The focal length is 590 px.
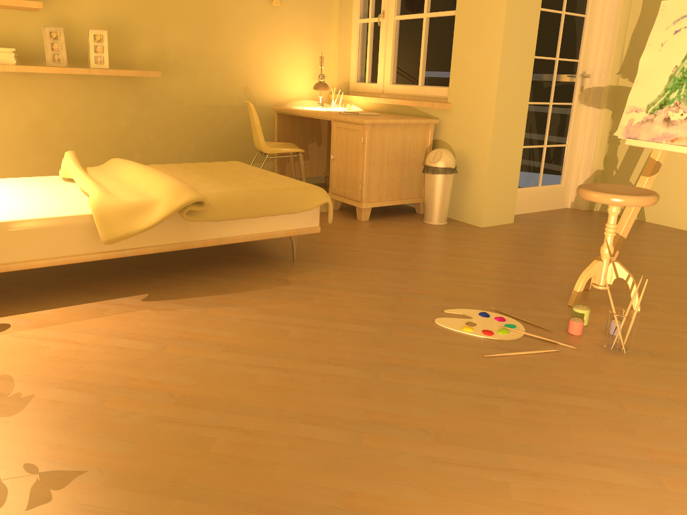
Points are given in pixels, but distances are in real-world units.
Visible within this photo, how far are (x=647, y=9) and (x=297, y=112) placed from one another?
2.77 m

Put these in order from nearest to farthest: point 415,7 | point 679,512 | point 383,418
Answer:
point 679,512 → point 383,418 → point 415,7

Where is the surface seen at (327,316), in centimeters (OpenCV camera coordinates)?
(-7, 25, 255)

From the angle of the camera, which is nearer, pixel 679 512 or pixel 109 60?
pixel 679 512

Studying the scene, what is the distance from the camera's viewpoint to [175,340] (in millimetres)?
2265

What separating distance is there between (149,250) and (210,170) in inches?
36.9

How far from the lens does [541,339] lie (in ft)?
7.93

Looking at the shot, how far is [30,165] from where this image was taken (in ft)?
14.2

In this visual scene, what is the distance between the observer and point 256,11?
196 inches

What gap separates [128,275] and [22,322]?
656 millimetres

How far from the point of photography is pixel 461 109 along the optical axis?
4.28 meters

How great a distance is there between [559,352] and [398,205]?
8.98ft

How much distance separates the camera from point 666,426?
1.83 metres

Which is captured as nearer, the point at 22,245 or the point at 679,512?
the point at 679,512

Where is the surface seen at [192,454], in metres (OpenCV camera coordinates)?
(-0.41, 0.53, 1.60)

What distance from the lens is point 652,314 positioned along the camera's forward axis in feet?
8.99

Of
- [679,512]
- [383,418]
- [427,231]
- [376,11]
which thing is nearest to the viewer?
[679,512]

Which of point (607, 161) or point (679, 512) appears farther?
point (607, 161)

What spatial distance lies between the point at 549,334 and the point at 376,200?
83.4 inches

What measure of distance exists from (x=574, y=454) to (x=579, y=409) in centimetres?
27

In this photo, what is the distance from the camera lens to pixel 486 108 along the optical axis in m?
4.09

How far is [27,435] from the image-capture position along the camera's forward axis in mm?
1648

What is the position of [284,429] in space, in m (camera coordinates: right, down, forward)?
(-0.17, 0.50, 1.73)
